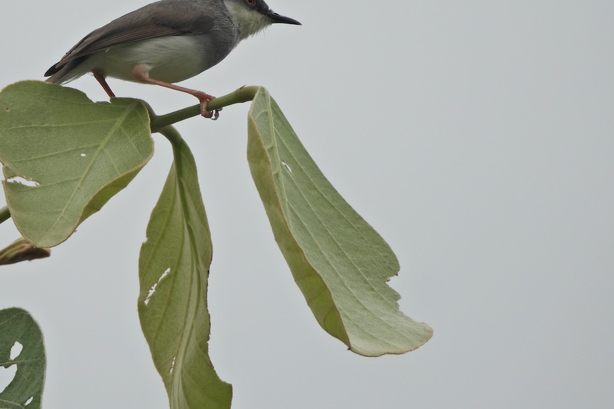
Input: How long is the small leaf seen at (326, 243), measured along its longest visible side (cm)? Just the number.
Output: 8.9
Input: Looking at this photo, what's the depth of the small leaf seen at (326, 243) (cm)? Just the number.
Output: 37.9
